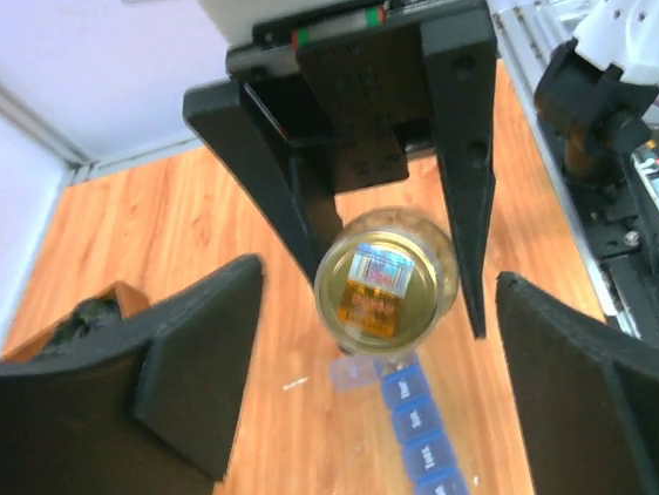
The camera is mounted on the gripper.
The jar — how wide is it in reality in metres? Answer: Maybe 0.040 meters.
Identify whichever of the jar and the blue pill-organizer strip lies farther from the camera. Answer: The more distant is the blue pill-organizer strip.
